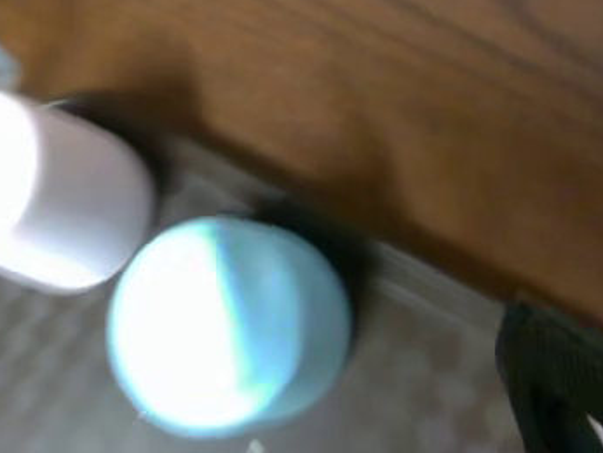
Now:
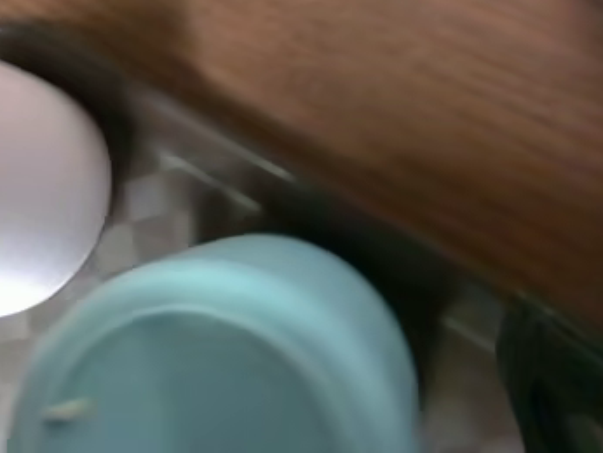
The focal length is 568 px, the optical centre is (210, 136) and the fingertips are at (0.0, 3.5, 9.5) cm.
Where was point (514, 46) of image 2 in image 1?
[415, 100]
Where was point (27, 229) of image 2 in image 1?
[105, 225]
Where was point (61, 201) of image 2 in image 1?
[120, 207]
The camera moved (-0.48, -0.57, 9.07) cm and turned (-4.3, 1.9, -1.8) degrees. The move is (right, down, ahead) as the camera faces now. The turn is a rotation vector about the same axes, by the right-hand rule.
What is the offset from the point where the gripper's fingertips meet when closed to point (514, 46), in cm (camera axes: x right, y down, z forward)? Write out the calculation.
In image 1: (415, 100)
Lens distortion: small
Corrected for the turn = (415, 100) rotated by (4.3, -1.9, 1.8) degrees = (397, 64)
Disparity in x = 397 - 514 = -117 px
Pixels from centre = 397 - 210 = 187 px
Depth = (focal length * move right - pixels from centre * move ahead) / disparity = (568 * (-0.48) - 187 * 9.07) / (-117) = (-272.64 - 1696.09) / (-117) = -1968.73 / (-117) = 16.8 cm
Right of the camera = (x - centre x) * depth / focal length = (514 - 210) * 16.8 / 568 = 9.0 cm
Down from the camera = (y - centre y) * depth / focal length = (46 - 136) * 16.8 / 568 = -2.7 cm
Offset = (right, down, depth) - fingertips = (9.0, -2.7, 16.8) - (0.0, 3.5, 9.5) = (9.0, -6.2, 7.3) cm
Between the fingers? no
